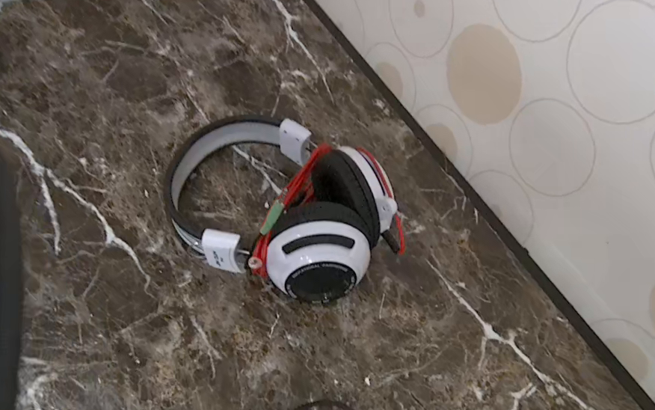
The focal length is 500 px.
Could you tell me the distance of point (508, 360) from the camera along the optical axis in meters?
0.505

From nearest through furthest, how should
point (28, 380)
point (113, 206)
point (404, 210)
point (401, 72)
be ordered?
point (28, 380) → point (113, 206) → point (404, 210) → point (401, 72)

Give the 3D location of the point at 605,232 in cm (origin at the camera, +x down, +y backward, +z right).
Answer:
(2.9, -52.3, 30.2)

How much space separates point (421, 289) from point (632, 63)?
279mm

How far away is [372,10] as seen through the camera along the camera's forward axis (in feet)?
2.266

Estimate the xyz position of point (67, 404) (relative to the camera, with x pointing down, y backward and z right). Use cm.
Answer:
(15.6, -41.6, -21.2)

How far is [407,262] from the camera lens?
546 millimetres

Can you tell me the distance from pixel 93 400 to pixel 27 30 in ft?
1.341

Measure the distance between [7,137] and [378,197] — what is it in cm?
37.6

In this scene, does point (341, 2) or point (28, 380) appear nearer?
point (28, 380)

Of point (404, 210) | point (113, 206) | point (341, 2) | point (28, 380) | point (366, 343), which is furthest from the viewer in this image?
point (341, 2)

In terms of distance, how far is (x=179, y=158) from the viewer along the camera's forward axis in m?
0.524

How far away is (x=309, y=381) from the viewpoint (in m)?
0.458

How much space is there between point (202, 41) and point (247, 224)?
0.249 metres

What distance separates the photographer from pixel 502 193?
2.032ft

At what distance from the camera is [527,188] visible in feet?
1.924

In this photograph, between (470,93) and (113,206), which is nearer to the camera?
(113,206)

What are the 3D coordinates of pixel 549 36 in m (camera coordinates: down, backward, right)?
(-0.152, -0.502, 0.221)

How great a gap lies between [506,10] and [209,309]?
41.1 cm

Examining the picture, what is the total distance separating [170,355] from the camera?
45.1 cm

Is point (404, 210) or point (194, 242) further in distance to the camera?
point (404, 210)

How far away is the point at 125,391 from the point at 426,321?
0.956 ft

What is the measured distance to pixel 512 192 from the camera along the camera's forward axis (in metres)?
0.606
